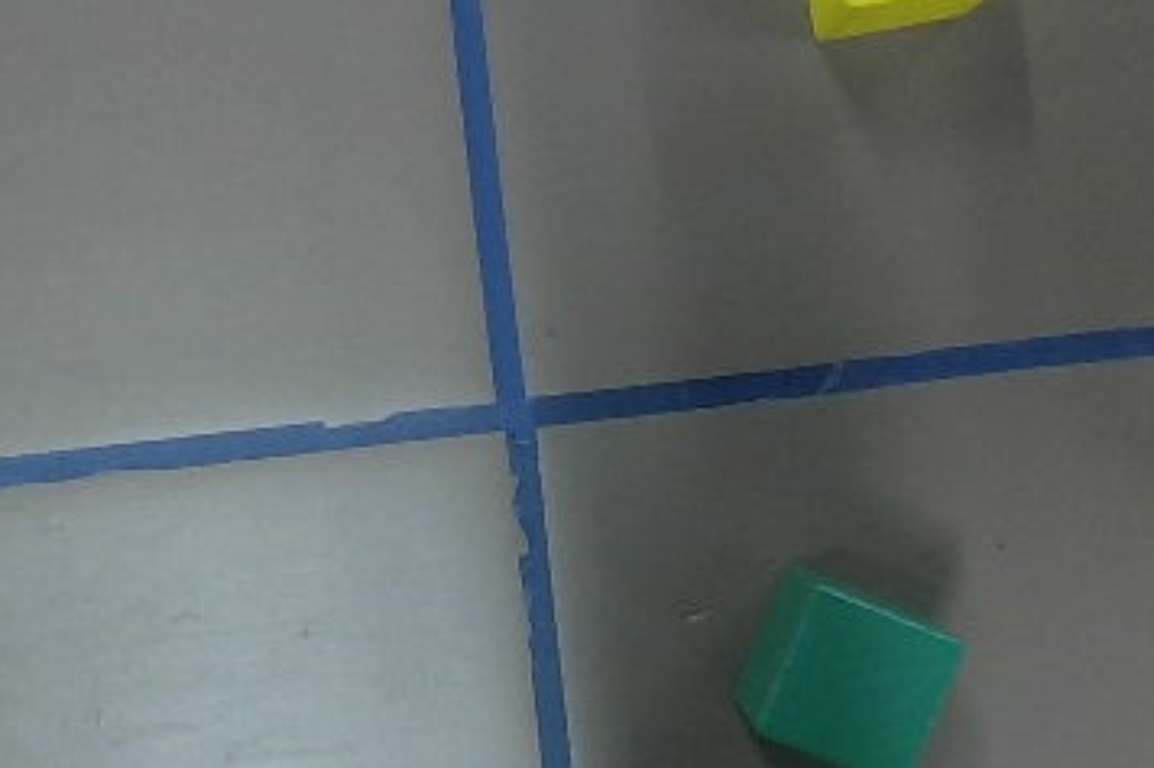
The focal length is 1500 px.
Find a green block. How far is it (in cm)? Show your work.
Position in the image: (847, 678)
Edge pixels: (756, 642), (937, 714)
Apparent size = √((937 - 756)² + (714 - 642)²) = 195 px
Actual size ≈ 5.9 cm
Depth = focal length × actual size / apparent size = 1500 × 5.9 / 195 = 45.4 cm
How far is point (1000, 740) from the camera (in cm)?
50.7
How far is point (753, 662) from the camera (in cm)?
49.1
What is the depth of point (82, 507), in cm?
50.7
